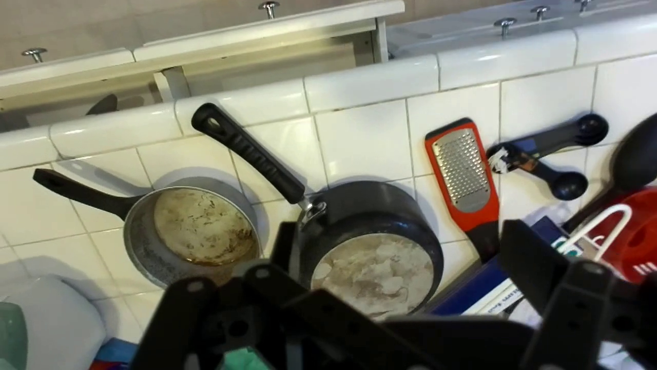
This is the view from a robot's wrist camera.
> Suppose the picture is reflected across a vertical line. Would the red grater then sit to the right or left of the round silver-grey metal saucepan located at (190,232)?
(a) right
(b) left
b
> When pixel columns are numbered from the right, which object has the smaller column index, the round silver-grey metal saucepan or the red grater?
(a) the red grater
(b) the round silver-grey metal saucepan
a
